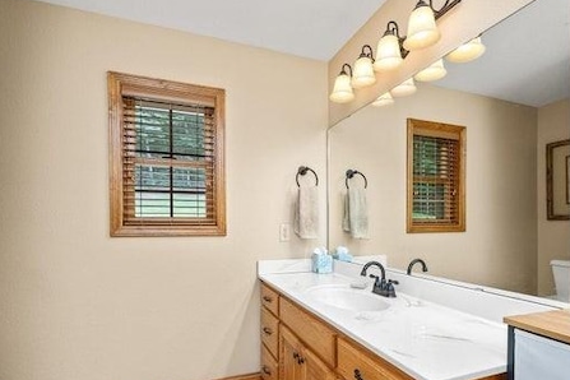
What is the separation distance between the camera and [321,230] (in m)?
2.39

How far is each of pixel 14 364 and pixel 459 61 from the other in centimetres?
269

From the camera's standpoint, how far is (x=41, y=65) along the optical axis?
1875mm

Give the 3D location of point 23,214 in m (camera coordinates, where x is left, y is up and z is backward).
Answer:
(1.42, -0.15, -1.77)

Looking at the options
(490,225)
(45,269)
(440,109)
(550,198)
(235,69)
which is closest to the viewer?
(550,198)

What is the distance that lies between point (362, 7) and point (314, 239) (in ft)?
4.95

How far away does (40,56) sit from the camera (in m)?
1.88

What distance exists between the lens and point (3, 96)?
5.90ft

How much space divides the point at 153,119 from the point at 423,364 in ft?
6.56

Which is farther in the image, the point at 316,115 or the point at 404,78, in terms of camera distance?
the point at 316,115

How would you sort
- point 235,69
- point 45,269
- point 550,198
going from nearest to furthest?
1. point 550,198
2. point 45,269
3. point 235,69

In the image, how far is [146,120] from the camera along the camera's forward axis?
6.84 feet

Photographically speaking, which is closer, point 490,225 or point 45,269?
point 490,225

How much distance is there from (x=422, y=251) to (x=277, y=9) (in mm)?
1600

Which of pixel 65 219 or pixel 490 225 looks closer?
pixel 490 225

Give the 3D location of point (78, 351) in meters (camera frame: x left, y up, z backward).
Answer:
(1.19, -0.94, -1.80)

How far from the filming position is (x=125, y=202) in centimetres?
198

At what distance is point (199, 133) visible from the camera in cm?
219

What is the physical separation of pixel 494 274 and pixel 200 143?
5.97ft

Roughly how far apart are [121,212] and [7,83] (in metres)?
0.88

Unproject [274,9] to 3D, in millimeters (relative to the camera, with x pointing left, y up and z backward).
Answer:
(53, 1043, -1963)

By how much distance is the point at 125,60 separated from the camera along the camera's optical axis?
2.04 meters

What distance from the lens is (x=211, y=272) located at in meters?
2.08
